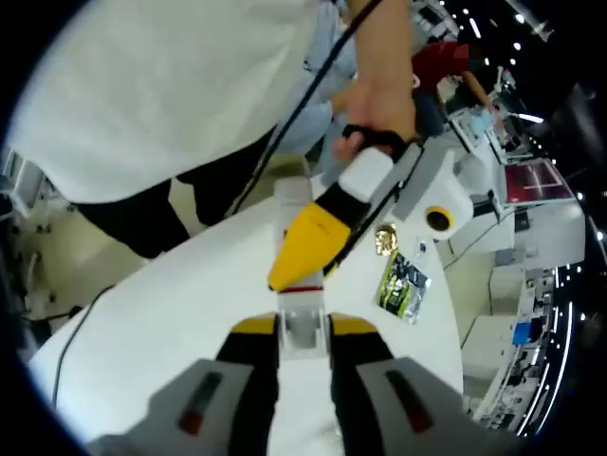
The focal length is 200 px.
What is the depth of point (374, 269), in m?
0.336
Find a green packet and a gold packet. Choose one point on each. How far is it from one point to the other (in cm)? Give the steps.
Green packet: at (400, 283), depth ~ 35.3 cm
Gold packet: at (384, 238), depth ~ 35.4 cm
Offset across the image ~ 9.9 cm
Depth offset = 35.4 - 35.3 = 0.1 cm
Distance = sqrt(offset across the image**2 + depth offset**2) = sqrt(9.9**2 + 0.1**2) = 9.9 cm
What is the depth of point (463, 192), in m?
0.112
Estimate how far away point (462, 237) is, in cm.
149.7
